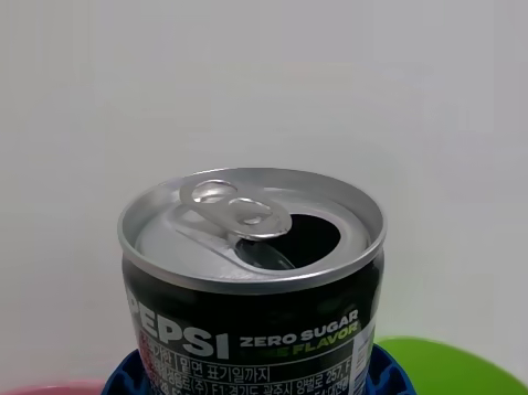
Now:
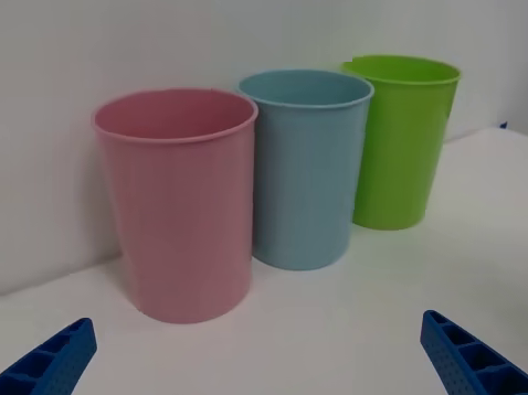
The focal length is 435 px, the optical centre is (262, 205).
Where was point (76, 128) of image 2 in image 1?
out of view
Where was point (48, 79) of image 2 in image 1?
out of view
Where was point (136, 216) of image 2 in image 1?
out of view
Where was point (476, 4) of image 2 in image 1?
out of view
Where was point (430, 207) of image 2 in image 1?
out of view
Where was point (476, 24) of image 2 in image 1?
out of view
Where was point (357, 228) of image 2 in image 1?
out of view
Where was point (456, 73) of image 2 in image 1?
out of view
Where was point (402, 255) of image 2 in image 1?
out of view
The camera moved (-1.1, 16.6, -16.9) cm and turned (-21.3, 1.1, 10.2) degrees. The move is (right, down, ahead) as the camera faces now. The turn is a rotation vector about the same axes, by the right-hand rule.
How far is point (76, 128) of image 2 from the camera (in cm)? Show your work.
In image 1: out of view, so can't triangulate
Estimated depth ≈ 48.4 cm
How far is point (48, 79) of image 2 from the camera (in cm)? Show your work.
In image 1: out of view, so can't triangulate
Estimated depth ≈ 44.8 cm
